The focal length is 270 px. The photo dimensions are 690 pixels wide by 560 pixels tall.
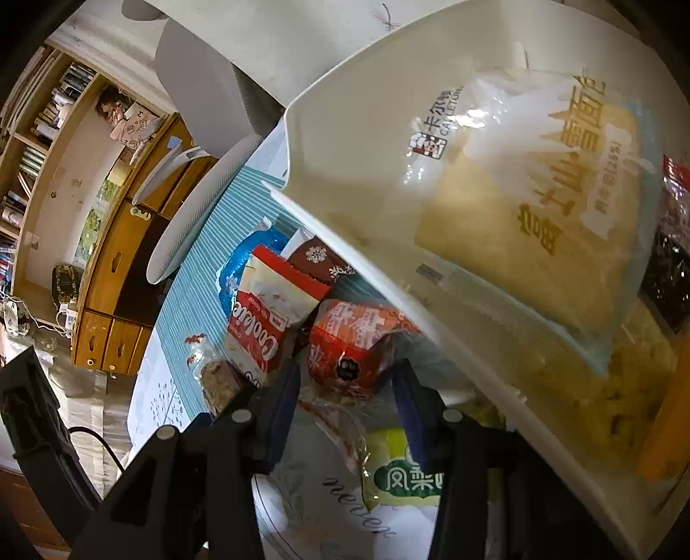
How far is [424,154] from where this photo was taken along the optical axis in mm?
108

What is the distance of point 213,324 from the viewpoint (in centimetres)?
21.4

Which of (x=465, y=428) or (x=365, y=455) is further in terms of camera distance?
(x=365, y=455)

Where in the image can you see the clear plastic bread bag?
(518, 207)

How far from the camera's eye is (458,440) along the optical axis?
0.063 meters

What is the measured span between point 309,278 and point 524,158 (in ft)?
0.395

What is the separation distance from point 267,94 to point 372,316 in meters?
0.397

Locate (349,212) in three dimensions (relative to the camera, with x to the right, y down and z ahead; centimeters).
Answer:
(0.2, -4.2, 13.1)

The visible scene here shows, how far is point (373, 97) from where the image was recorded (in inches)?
4.05

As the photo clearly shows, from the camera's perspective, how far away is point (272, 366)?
0.143m

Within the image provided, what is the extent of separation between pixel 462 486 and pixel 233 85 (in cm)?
47.2

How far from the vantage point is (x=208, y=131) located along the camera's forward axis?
0.479 metres

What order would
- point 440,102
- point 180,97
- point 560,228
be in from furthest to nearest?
point 180,97, point 440,102, point 560,228

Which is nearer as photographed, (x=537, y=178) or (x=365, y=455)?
(x=537, y=178)

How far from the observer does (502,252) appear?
0.080 m

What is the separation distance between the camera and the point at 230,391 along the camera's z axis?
5.71 inches

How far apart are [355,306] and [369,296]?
0.084 feet

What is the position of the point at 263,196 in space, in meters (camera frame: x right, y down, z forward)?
(-0.077, -0.094, 0.230)
